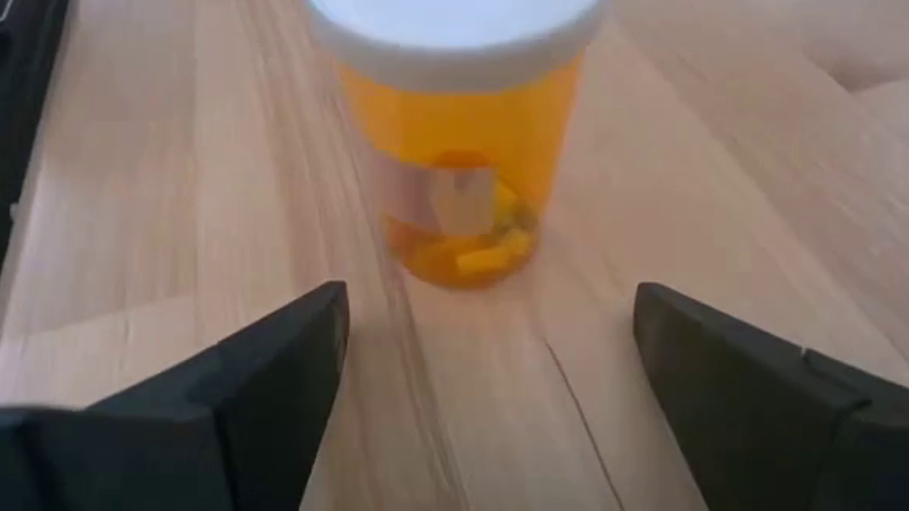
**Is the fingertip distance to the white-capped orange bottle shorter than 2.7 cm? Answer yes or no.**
no

